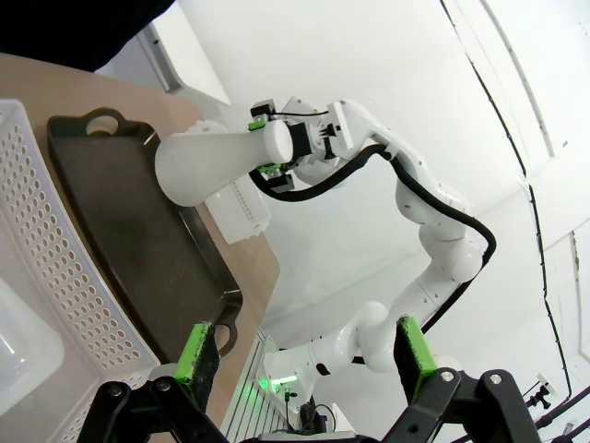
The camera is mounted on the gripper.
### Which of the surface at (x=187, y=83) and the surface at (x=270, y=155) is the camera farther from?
the surface at (x=187, y=83)

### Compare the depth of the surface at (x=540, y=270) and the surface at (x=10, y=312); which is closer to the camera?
the surface at (x=10, y=312)

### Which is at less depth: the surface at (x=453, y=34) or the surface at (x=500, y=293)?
the surface at (x=453, y=34)

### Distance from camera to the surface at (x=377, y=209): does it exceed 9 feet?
nope

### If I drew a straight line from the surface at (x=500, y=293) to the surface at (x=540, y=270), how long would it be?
1.0 feet

